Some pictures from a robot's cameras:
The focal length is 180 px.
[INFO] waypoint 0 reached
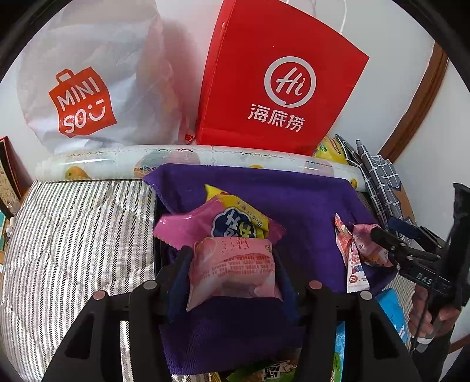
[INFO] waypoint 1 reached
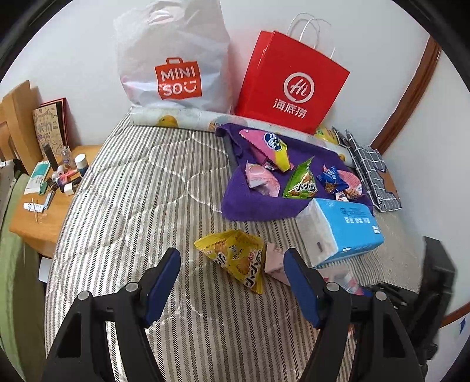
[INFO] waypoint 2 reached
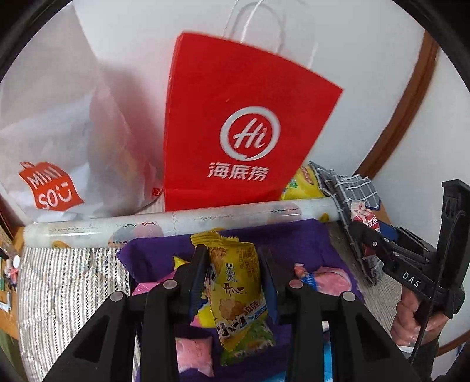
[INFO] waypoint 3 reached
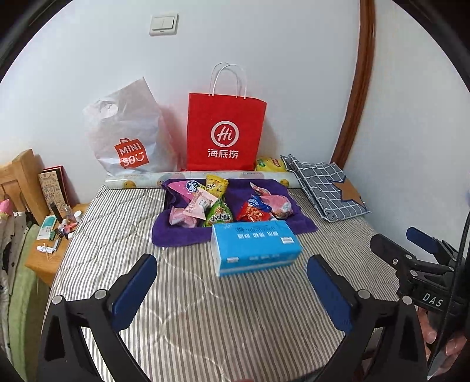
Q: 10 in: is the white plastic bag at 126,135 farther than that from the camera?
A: yes
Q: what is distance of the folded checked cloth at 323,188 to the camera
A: Its depth is about 22.9 in.
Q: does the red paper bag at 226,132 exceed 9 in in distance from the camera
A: yes
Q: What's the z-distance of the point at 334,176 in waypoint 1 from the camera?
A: 13.4 in from the camera.
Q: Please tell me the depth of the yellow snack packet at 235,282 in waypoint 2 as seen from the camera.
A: It's roughly 3.6 in from the lens.
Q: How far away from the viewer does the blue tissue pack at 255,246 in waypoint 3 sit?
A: Approximately 11.8 in.
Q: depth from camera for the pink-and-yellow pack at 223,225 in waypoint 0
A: Close to 5.4 in.
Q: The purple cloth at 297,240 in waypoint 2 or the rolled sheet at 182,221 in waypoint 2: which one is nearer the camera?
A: The rolled sheet is nearer the lens.
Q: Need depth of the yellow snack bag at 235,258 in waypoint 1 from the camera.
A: I'd say 6.7 in.
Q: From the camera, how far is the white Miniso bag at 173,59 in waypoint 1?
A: I'd estimate 9.6 in.
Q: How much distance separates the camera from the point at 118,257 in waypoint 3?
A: Its depth is about 11.7 in.
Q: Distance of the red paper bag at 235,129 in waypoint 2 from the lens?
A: Estimated at 8.6 in.
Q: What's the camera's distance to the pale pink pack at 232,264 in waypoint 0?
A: About 3.8 in from the camera.
